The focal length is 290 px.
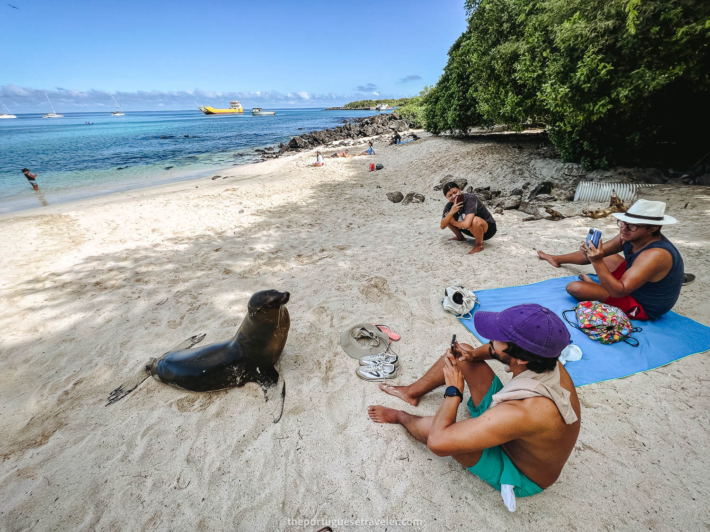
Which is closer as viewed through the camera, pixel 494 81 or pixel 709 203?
pixel 709 203

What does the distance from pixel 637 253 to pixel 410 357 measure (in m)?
2.79

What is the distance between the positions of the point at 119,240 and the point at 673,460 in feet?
31.9

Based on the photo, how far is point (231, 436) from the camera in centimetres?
257

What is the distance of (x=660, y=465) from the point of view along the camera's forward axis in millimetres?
2158

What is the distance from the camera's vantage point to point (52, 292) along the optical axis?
5.02 metres

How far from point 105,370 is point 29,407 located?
25.5 inches

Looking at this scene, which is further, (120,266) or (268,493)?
(120,266)

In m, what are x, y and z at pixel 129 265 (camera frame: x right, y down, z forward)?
(-4.66, -0.01, 5.89)

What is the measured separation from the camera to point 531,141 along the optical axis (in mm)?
12336

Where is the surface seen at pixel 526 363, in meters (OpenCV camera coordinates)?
(1.05, 0.60, 1.75)

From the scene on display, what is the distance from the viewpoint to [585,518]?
1.92m

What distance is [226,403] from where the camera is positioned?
2.89 m

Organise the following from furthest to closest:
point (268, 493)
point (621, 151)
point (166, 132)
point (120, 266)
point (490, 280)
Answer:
point (166, 132), point (621, 151), point (120, 266), point (490, 280), point (268, 493)

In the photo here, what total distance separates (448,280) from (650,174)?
286 inches

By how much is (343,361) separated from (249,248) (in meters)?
4.22

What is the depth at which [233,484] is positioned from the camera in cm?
223

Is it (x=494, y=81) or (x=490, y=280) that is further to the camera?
(x=494, y=81)

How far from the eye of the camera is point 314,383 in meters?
3.06

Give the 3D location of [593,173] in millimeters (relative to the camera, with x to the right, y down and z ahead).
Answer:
(6831, -2646, 8172)

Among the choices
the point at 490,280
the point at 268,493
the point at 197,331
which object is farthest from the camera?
the point at 490,280

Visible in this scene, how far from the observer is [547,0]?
768cm

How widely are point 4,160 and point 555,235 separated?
125 feet
